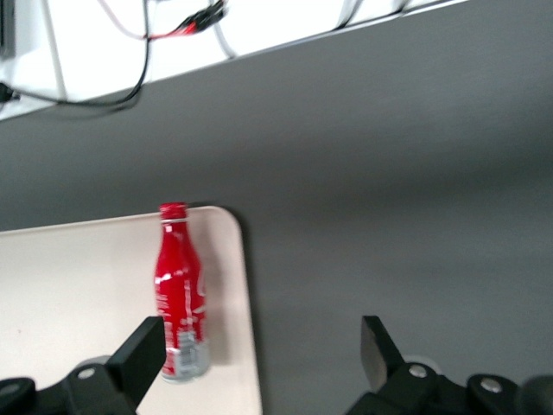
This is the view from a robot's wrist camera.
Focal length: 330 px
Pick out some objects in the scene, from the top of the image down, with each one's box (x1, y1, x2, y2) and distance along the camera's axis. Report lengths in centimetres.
- red bottle: [155, 202, 210, 382], 34.2 cm
- white tray: [0, 207, 262, 415], 41.7 cm

